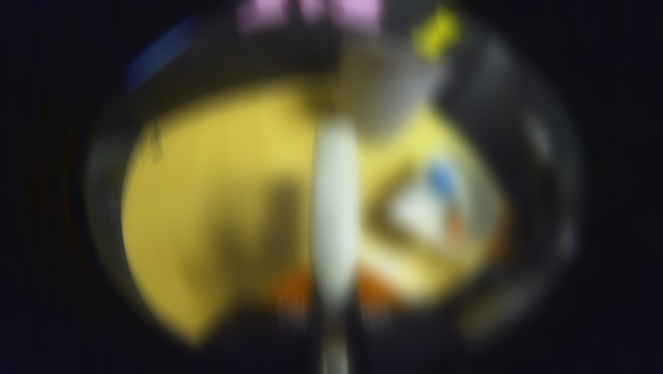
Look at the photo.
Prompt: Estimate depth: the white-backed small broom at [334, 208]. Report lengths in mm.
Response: ~101 mm

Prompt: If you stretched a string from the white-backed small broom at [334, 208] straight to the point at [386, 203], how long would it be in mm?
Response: ~163 mm

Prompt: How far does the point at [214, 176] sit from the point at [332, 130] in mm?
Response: ~223 mm

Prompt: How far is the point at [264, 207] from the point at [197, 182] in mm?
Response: ~148 mm

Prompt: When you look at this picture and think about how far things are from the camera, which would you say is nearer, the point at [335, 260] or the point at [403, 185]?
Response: The point at [335, 260]

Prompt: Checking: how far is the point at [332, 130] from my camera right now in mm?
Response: ~126 mm

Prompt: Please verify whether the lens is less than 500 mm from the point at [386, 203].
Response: Yes

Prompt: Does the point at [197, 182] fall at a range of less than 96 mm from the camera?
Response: No

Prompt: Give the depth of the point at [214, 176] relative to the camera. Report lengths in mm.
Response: ~228 mm

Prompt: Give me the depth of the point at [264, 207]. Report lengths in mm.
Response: ~218 mm

